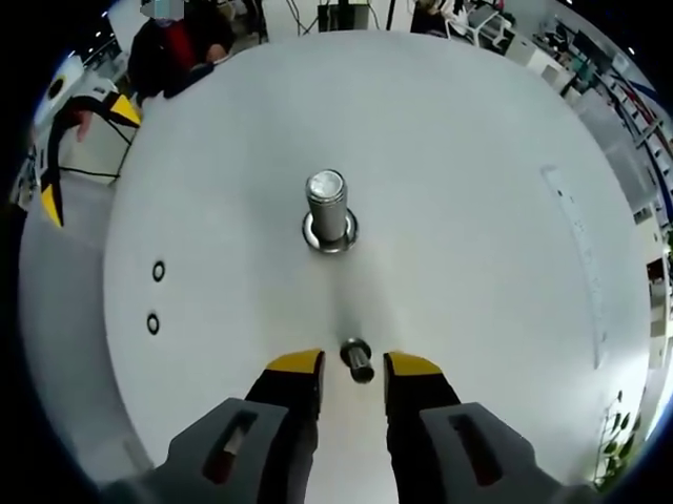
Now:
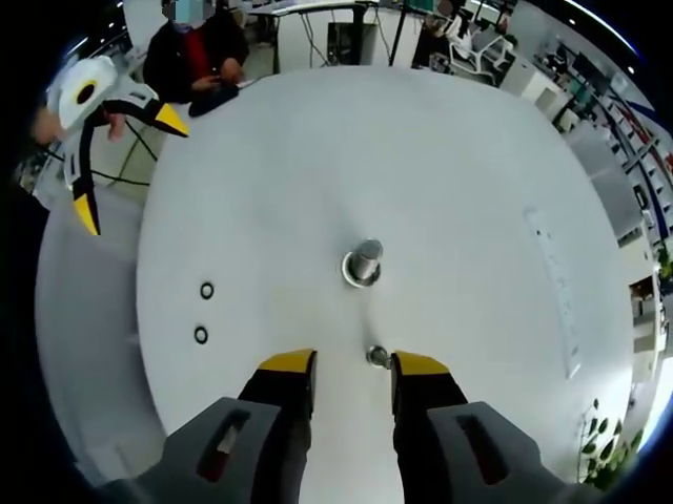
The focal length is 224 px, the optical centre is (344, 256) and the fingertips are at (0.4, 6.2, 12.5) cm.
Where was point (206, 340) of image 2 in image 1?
[158, 329]
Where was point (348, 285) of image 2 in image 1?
[316, 252]
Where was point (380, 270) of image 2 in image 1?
[357, 232]
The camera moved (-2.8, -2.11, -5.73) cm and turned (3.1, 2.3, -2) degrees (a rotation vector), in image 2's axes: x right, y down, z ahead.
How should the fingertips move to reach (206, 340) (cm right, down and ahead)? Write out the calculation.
In image 1: (158, 329)
Lens distortion: too large to triangulate
Depth ≈ 18.4 cm
Right of the camera ≈ -13.9 cm
Down from the camera ≈ 8.4 cm
From the fingertips = (right, down, depth) − fingertips = (-13.9, 8.4, 18.4) − (0.4, 6.2, 12.5) = (-14.3, 2.2, 5.9) cm
Between the fingers? no
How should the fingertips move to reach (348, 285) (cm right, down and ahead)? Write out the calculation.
In image 1: (316, 252)
Lens distortion: small
Corrected for the turn = (316, 252) rotated by (-3.1, -2.3, 2) degrees = (307, 263)
Shift in x = 307 − 348 = -41 px
Pixels from centre = 307 − 344 = -37 px
Depth = (focal length × move right − pixels from centre × move ahead) ÷ shift = (224 × (-2.8) − (-37) × (-5.73)) ÷ (-41) = (-627.2 − 212.01) ÷ (-41) = -839.21 ÷ (-41) = 20.5 cm
Right of the camera = (x − centre x) × depth ÷ focal length = (348 − 344) × 20.5 ÷ 224 = 0.4 cm
Down from the camera = (y − centre y) × depth ÷ focal length = (285 − 256) × 20.5 ÷ 224 = 2.7 cm
From the fingertips = (right, down, depth) − fingertips = (0.4, 2.7, 20.5) − (0.4, 6.2, 12.5) = (0.0, -3.5, 8.0) cm
Between the fingers? no
